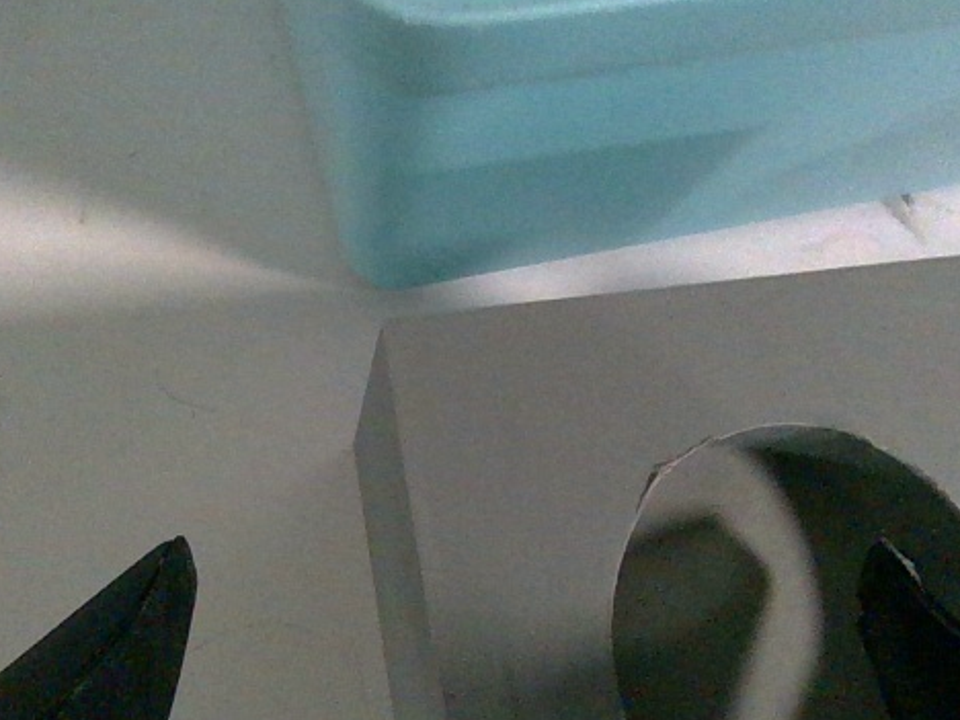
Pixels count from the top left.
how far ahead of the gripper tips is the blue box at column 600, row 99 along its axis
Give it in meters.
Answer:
0.037
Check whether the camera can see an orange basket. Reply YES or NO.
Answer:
NO.
